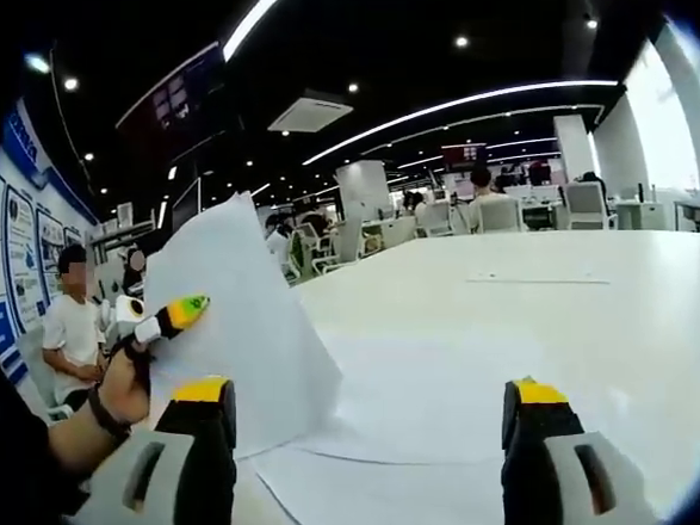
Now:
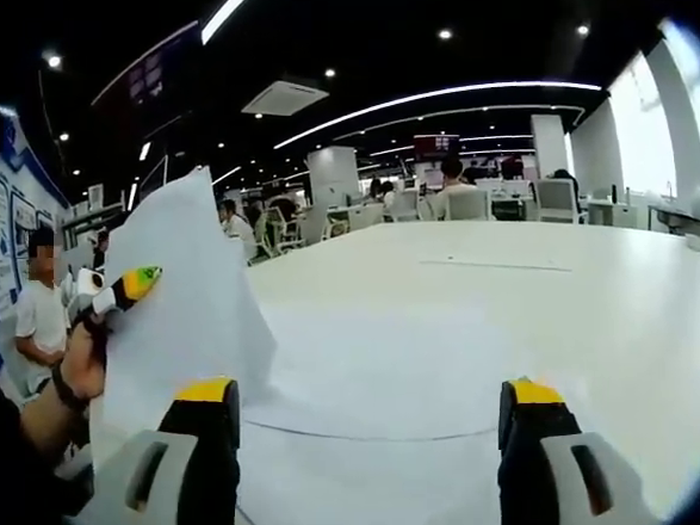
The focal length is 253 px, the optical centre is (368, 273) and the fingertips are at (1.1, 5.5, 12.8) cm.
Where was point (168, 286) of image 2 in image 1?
[217, 316]
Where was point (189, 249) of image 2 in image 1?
[237, 279]
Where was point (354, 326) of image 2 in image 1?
[408, 351]
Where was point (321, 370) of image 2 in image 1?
[382, 398]
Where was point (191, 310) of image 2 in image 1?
[245, 341]
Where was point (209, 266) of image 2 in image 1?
[261, 296]
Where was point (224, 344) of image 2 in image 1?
[283, 373]
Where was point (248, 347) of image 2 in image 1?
[310, 377]
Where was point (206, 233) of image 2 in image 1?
[254, 261]
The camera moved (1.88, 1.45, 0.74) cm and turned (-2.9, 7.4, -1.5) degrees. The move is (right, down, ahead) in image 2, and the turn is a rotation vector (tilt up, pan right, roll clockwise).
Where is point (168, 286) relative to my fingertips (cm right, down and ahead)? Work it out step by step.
Same point in image 1: (217, 316)
Lens distortion: too large to triangulate
Depth ≈ 19.2 cm
Right of the camera ≈ -19.7 cm
Down from the camera ≈ 1.3 cm
Offset = (right, down, depth) - fingertips = (-19.7, 1.3, 19.2) - (1.1, 5.5, 12.8) = (-20.8, -4.2, 6.4) cm
If I closed now, would that point be between the fingertips? no
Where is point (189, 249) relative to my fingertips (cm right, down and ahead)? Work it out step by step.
Same point in image 1: (237, 279)
Lens distortion: too large to triangulate
Depth ≈ 21.1 cm
Right of the camera ≈ -18.4 cm
Down from the camera ≈ -2.4 cm
Offset = (right, down, depth) - fingertips = (-18.4, -2.4, 21.1) - (1.1, 5.5, 12.8) = (-19.5, -7.9, 8.3) cm
If I closed now, would that point be between the fingertips? no
